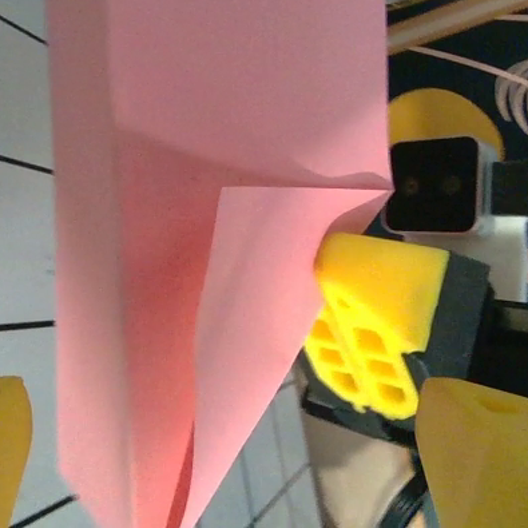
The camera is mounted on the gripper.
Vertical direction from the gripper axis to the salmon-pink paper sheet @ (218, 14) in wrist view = up
